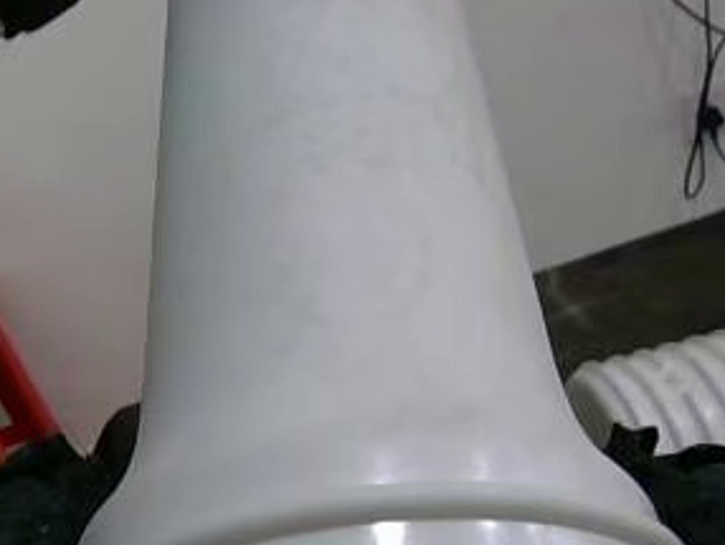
depth of point column 353, row 193
(in cm) Digits only.
Answer:
7.7
What depth does the camera see point column 386, row 411 at (cm)? Digits only.
Answer:
6.6
Compute the depth of point column 198, row 102 in camera coordinates. (in cm) Digits only.
Answer:
8.6
From the viewpoint of this shot, is point column 424, row 351 under 20 centimeters away? Yes or no?
Answer:
Yes.
Which is nearer to us in this shot, point column 181, row 528 or point column 340, row 74?
Answer:
point column 181, row 528
